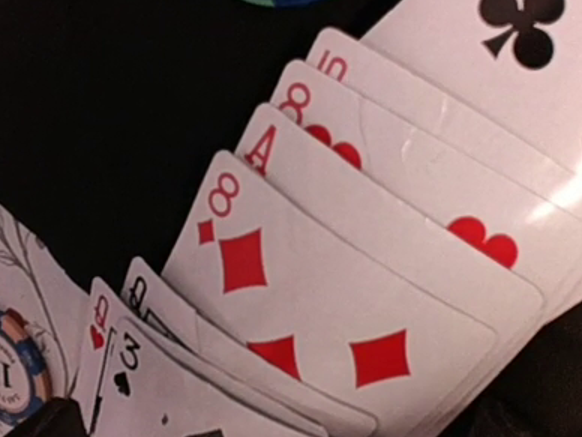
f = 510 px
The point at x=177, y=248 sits 4.0in from the camera.
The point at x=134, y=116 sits 4.2in from the camera.
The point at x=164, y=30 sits 4.0in from the camera.
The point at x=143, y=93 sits 4.2in from the camera.
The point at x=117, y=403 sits 4.4in from the camera.
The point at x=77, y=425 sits 3.7in from the camera.
